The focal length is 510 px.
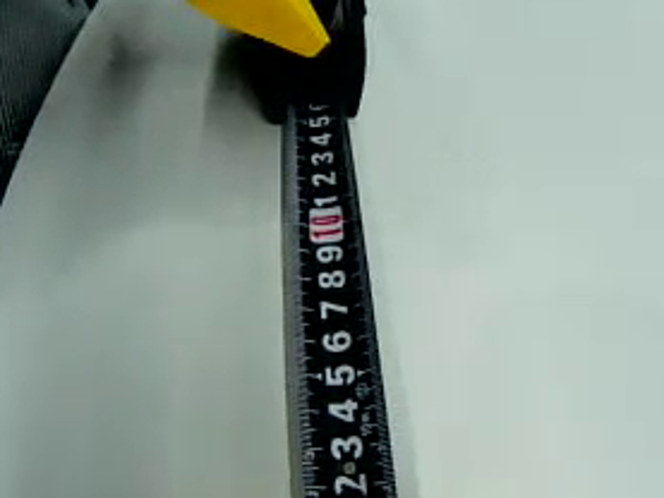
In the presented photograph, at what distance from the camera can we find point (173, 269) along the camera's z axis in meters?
0.169

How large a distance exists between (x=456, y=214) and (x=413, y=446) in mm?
81

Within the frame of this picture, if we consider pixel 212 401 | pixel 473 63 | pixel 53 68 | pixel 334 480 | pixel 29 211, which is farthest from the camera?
pixel 53 68

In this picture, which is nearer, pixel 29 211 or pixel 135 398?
pixel 135 398

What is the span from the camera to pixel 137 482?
0.428 feet

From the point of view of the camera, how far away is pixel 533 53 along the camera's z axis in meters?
0.222

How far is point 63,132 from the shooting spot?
21.6cm

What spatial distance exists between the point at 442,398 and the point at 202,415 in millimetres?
70

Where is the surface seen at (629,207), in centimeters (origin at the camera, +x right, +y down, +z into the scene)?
(11.3, -1.8, 17.1)

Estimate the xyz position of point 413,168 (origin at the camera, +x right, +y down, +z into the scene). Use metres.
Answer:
(0.030, -0.030, 0.185)

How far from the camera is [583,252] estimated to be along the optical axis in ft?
0.530

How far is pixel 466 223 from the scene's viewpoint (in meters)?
0.171

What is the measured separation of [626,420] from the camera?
0.424 ft

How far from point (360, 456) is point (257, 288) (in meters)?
0.066

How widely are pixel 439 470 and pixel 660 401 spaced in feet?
0.247

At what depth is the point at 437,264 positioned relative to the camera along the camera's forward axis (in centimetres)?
16.3

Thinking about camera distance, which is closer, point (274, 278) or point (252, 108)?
point (274, 278)

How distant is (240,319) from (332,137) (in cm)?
7.0

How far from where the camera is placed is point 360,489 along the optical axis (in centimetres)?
11.4

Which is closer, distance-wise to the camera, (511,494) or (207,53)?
(511,494)

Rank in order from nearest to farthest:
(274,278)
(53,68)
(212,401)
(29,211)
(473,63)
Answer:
(212,401)
(274,278)
(29,211)
(473,63)
(53,68)

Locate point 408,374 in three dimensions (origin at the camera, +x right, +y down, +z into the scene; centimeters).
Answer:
(2.2, 3.6, 14.4)

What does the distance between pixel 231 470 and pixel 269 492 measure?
0.013 meters
